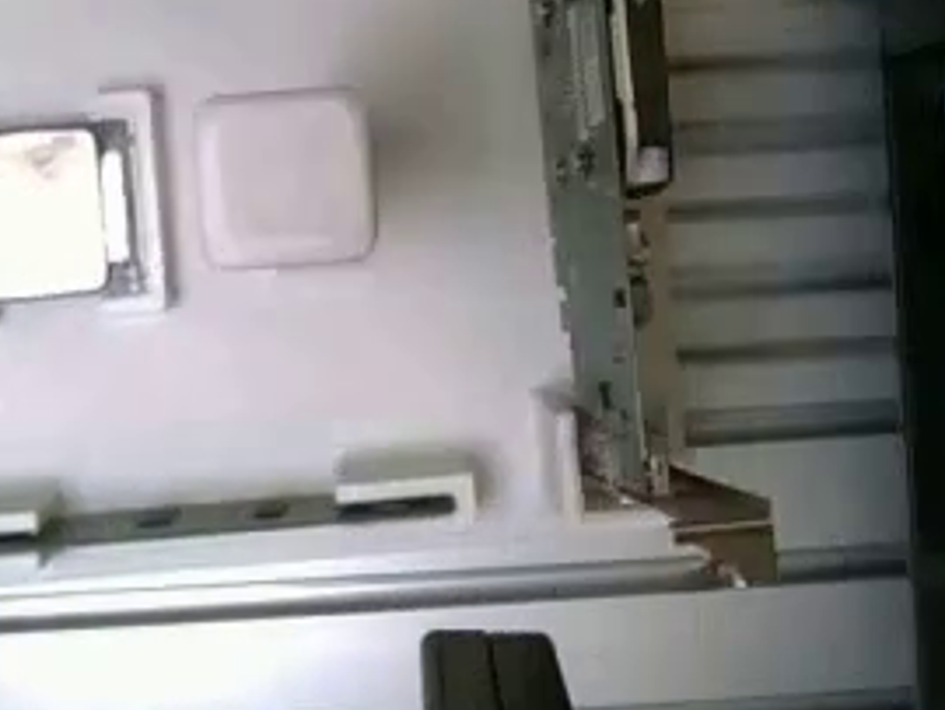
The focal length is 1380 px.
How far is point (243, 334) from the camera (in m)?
0.36
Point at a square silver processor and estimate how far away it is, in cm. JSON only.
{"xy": [26, 201], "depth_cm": 35.2}
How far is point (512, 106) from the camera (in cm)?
36.8
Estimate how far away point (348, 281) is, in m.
0.36
